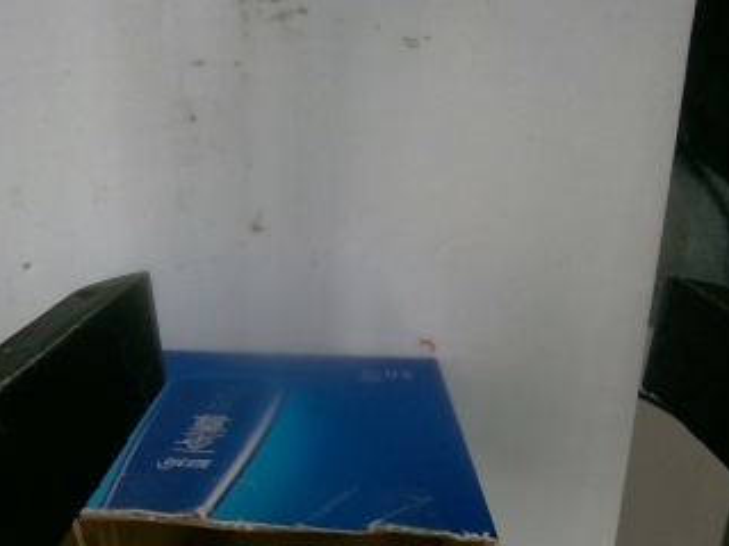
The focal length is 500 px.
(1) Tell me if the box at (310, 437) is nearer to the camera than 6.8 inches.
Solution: No
